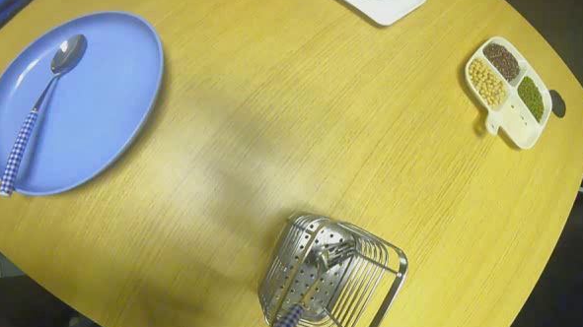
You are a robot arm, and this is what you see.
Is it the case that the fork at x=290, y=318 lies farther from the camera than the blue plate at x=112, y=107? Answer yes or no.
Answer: no
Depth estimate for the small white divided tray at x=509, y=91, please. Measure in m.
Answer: ~0.34 m
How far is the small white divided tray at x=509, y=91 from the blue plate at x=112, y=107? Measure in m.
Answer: ~0.44 m
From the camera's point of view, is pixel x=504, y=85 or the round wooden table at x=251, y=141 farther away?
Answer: pixel x=504, y=85
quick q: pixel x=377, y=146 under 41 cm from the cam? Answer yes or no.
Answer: yes
